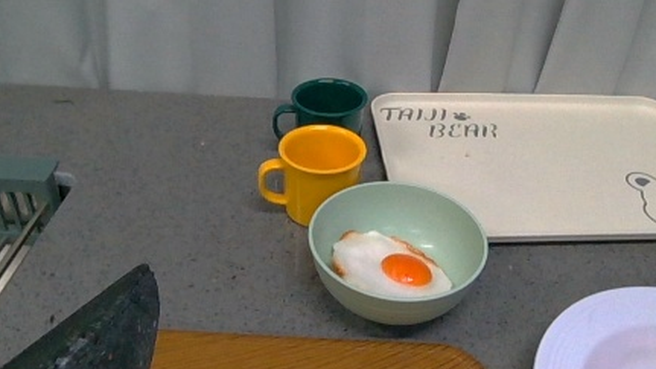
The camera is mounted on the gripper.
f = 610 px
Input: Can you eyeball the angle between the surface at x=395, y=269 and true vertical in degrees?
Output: About 84°.
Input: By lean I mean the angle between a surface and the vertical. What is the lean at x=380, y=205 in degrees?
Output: About 30°.
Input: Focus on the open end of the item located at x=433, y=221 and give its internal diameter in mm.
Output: About 126 mm.
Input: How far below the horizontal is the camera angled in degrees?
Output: About 34°.
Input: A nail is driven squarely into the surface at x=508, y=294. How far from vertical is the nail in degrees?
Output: About 0°.
